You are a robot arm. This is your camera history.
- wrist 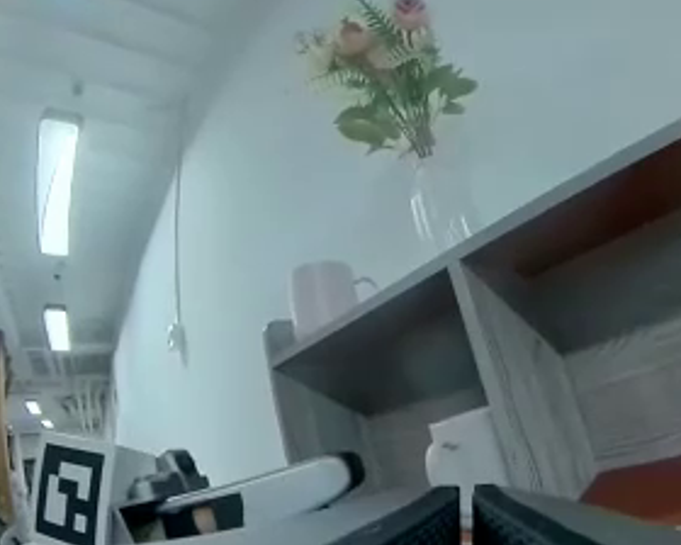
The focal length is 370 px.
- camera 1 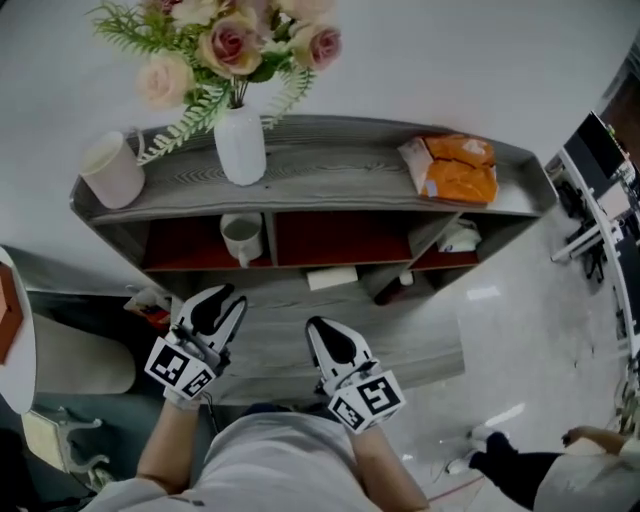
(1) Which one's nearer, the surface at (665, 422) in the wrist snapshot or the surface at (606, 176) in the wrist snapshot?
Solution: the surface at (606, 176) in the wrist snapshot
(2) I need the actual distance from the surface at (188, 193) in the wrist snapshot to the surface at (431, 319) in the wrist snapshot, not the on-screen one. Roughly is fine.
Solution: 1.42 metres
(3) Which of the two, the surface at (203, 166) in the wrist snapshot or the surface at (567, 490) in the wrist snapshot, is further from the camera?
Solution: the surface at (203, 166) in the wrist snapshot
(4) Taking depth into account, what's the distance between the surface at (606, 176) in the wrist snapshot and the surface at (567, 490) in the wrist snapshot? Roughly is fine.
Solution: 0.23 metres
